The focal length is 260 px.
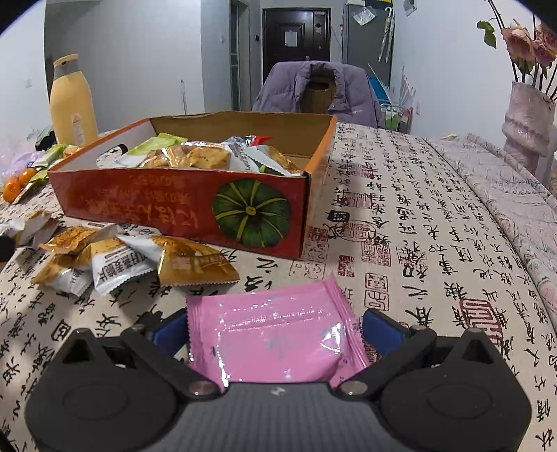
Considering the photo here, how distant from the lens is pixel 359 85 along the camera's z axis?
92.8 centimetres

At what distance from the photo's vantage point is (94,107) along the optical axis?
2.444m

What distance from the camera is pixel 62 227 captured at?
0.783ft

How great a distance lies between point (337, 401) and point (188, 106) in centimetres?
304.5

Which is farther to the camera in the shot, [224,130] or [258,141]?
[224,130]

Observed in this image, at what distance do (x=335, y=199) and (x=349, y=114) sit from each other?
926 mm

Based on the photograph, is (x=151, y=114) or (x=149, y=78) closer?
(x=149, y=78)

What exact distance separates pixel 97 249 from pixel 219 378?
13.0 cm

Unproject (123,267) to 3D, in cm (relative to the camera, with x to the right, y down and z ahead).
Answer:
(-10.6, 1.1, 15.4)

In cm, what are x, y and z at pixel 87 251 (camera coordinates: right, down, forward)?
(-14.7, 0.0, 15.9)

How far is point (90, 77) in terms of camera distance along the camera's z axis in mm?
2143

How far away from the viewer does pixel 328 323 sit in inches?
4.68

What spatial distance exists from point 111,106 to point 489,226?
3.758 meters

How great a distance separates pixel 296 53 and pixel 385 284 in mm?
4754

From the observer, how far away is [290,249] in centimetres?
19.1

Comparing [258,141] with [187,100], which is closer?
[258,141]

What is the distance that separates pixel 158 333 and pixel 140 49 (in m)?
3.364

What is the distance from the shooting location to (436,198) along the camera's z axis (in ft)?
0.940

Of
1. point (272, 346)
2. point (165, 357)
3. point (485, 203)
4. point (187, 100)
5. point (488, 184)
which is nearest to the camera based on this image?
point (165, 357)

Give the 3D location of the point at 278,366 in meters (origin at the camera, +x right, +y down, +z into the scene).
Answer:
(0.000, 0.050, 0.104)

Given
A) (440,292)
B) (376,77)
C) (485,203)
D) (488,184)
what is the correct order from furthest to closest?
1. (376,77)
2. (488,184)
3. (485,203)
4. (440,292)

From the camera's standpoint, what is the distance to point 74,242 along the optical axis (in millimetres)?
177

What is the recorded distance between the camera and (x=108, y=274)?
14.4 centimetres
